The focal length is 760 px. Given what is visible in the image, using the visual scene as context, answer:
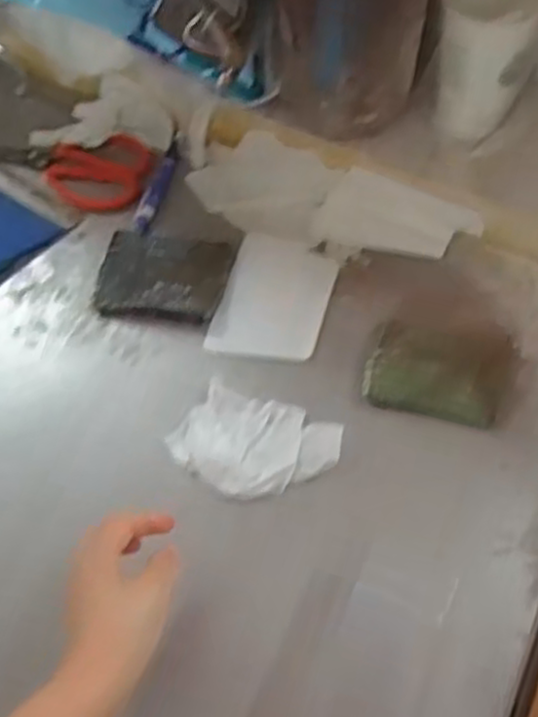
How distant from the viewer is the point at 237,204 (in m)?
0.755

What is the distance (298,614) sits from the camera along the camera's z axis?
21.94 inches

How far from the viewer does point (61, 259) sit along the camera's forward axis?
0.726 meters

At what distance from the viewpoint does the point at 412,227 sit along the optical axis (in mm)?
706

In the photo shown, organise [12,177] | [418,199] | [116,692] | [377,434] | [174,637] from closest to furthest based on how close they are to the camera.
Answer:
[116,692] → [174,637] → [377,434] → [418,199] → [12,177]

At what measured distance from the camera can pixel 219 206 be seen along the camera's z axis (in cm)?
75.5

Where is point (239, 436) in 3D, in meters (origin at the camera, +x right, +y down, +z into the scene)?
(-0.024, 0.064, 0.622)

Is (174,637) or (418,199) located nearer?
(174,637)

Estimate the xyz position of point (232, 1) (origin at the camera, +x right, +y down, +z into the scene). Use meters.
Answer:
(-0.033, -0.327, 0.689)

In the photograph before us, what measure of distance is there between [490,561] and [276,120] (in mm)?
438

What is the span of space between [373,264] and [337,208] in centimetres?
6.6

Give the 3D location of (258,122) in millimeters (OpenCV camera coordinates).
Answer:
(-9, -226, 720)

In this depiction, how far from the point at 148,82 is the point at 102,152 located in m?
0.094

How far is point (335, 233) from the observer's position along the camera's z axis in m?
0.722

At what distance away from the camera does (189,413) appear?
0.633m

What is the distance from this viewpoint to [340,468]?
1.988ft

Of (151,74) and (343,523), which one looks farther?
(151,74)

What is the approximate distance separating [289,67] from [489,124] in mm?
184

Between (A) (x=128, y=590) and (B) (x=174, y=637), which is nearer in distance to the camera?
(A) (x=128, y=590)

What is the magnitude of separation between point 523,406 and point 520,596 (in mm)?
158

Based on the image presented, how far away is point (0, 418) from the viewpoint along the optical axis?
2.131 ft

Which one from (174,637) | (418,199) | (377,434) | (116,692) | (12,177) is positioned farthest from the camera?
(12,177)

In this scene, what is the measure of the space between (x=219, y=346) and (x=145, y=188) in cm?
19.6
